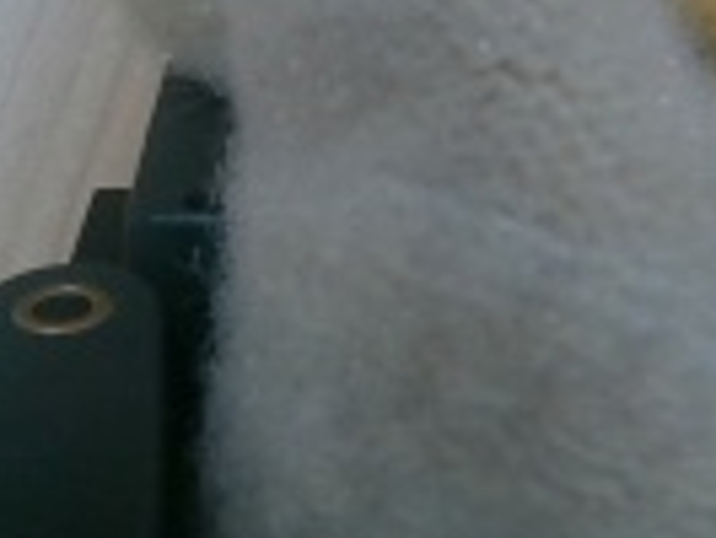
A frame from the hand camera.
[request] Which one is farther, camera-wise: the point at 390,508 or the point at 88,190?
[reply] The point at 88,190.
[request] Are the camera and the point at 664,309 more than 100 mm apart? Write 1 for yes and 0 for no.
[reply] 0
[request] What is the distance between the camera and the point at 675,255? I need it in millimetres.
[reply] 65 mm.
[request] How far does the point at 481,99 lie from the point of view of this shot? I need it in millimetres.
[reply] 65 mm.
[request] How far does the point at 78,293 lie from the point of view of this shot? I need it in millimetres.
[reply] 83 mm.
